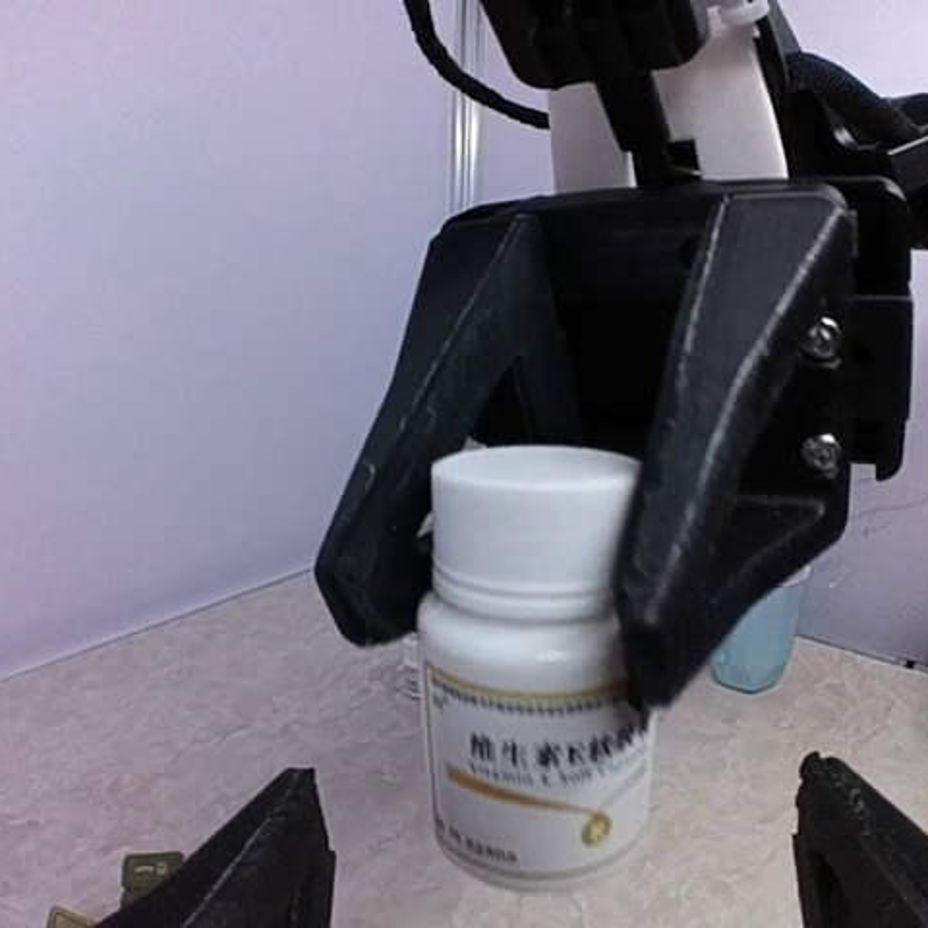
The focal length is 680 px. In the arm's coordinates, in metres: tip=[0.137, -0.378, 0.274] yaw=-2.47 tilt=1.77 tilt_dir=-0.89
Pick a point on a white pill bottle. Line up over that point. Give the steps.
White pill bottle: pixel (540, 753)
Where the gripper would land: (561, 802)
Error right in the picture ~ -0.003 m
Error up in the picture ~ -0.014 m (measured in the arm's xy plane; from this camera angle, the point appears above the landing spot)
Picture right, in the arm's axes = (cos(yaw), sin(yaw)) = (cos(-2.47), sin(-2.47)) = (-0.783, -0.622)
Picture up, in the arm's axes = (-sin(yaw), cos(yaw)) = (0.622, -0.783)
Move = error right * picture right + error up * picture up = -0.003 * (-0.783, -0.622) + (-0.014) * (0.622, -0.783) = (-0.006, 0.013) m
Target = tip + move = (0.137, -0.378) + (-0.006, 0.013) = (0.131, -0.365) m
Distance to move = sqrt((-0.006)**2 + 0.013**2) = 0.014 m
Already lined up (within 0.02 m)? 0.014 < 0.02, so yes
